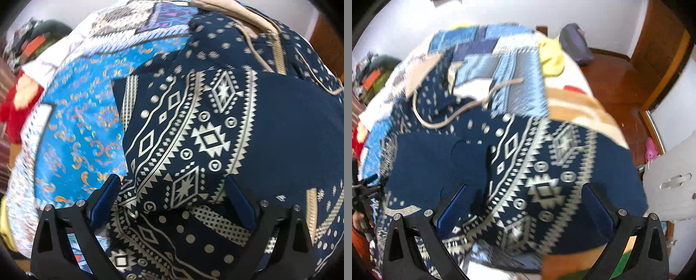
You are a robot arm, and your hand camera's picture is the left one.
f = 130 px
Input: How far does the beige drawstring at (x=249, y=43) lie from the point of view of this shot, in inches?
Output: 4.9 in
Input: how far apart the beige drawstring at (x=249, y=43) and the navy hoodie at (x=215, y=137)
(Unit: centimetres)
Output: 15.0 cm
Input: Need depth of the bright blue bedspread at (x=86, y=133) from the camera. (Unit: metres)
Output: 0.139 m
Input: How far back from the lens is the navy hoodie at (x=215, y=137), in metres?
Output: 0.120 m
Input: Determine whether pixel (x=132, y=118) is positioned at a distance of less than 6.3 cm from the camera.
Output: no
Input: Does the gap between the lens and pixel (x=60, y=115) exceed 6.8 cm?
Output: yes
